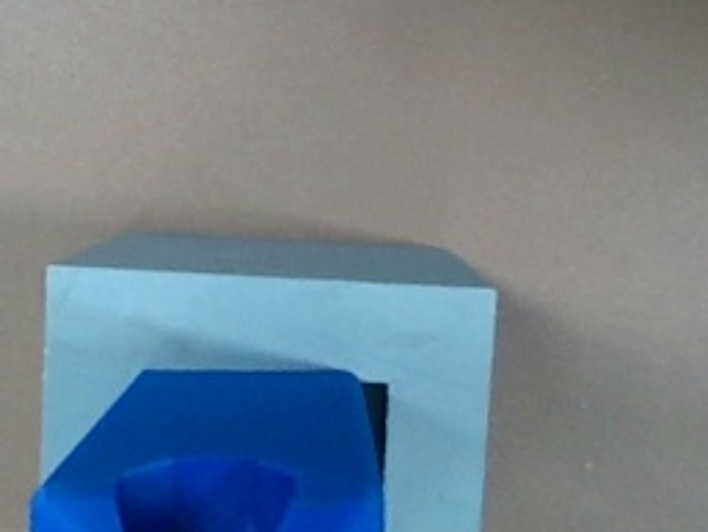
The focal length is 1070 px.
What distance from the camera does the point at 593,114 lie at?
0.290 meters

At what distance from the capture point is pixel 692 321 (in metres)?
0.298

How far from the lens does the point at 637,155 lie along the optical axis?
0.959ft

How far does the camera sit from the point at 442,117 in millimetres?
289

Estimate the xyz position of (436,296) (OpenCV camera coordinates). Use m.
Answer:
(0.016, 0.006, 0.213)

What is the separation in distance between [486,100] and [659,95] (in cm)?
4.7

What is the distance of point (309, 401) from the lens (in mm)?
191

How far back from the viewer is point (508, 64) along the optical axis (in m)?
0.288

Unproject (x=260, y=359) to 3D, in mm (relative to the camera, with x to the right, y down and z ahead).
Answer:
(-19, 19, 214)

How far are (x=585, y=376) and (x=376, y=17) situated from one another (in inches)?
4.49

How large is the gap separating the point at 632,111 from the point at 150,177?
0.434 feet

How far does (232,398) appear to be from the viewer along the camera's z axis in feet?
0.621

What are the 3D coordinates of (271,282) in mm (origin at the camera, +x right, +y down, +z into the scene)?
(-17, 3, 213)

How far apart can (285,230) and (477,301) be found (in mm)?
90

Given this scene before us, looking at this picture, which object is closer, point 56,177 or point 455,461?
point 455,461

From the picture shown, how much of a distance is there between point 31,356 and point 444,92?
0.135 m

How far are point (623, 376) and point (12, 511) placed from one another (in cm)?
17.4

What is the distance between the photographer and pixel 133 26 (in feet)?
0.925

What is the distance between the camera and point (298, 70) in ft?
0.936
